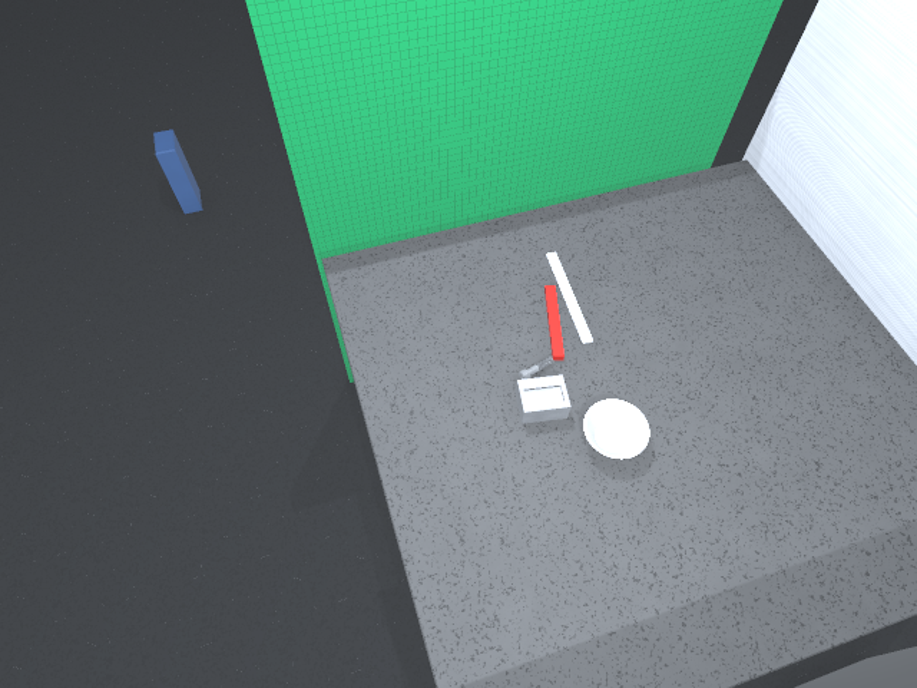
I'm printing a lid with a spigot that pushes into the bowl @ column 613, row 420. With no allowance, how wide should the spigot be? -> 90 mm.
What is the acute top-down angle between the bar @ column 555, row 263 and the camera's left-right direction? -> 76 deg.
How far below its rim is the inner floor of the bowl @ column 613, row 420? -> 28 mm.
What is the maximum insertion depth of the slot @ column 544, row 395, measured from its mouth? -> 4 mm.
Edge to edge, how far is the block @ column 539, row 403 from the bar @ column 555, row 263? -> 94 mm.
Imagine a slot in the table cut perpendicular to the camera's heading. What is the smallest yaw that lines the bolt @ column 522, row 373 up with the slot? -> 34 deg.
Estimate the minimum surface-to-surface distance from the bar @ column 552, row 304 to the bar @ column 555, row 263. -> 10 mm.
